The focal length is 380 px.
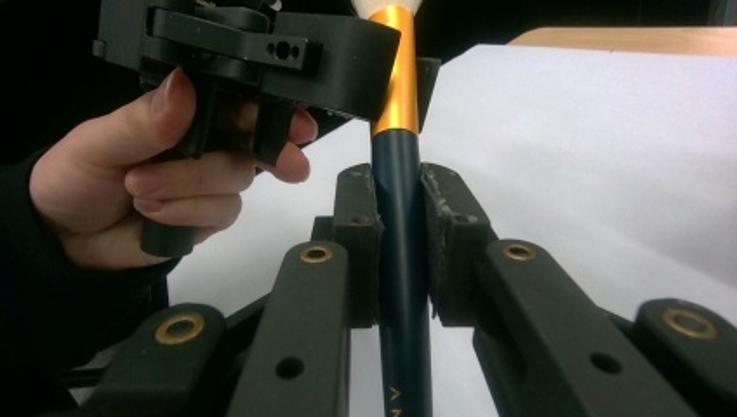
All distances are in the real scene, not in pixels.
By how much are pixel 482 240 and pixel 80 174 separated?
16.9 cm

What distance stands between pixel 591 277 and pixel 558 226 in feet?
0.143

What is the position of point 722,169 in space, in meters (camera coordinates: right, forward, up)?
(0.216, 0.229, 0.024)

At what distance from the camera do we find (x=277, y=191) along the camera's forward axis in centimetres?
42.4

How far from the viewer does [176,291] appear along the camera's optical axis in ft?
1.152

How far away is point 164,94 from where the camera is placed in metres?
0.137

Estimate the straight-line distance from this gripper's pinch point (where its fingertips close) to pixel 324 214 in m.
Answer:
0.247

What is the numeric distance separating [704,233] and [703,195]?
0.104 feet

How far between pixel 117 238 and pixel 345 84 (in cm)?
15.8

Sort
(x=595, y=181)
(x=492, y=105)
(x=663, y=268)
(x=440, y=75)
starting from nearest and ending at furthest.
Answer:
(x=663, y=268) → (x=595, y=181) → (x=492, y=105) → (x=440, y=75)

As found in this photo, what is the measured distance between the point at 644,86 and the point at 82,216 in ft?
1.364

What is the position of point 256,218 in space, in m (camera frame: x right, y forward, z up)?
(-0.117, 0.397, -0.010)

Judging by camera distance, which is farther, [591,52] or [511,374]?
[591,52]

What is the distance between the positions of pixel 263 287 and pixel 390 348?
0.241 meters

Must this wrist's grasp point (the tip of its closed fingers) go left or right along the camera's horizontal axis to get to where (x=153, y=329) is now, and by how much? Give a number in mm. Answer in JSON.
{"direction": "left", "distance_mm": 42}

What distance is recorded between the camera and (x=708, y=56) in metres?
0.323

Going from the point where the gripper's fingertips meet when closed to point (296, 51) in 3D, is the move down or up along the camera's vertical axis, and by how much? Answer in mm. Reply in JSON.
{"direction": "up", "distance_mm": 50}

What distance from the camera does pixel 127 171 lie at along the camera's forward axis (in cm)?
16.2

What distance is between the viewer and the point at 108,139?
0.493 feet

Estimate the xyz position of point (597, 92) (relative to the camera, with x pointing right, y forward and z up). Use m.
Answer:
(0.208, 0.341, 0.105)

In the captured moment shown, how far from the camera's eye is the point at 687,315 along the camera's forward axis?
0.193 ft

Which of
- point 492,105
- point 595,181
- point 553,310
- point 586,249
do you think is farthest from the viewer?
point 492,105

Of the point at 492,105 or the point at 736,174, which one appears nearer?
the point at 736,174

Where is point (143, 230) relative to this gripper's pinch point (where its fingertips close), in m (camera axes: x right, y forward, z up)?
(-0.117, 0.069, -0.004)

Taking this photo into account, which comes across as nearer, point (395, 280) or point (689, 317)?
point (689, 317)

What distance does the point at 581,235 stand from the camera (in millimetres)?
231

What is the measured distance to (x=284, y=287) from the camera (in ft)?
0.205
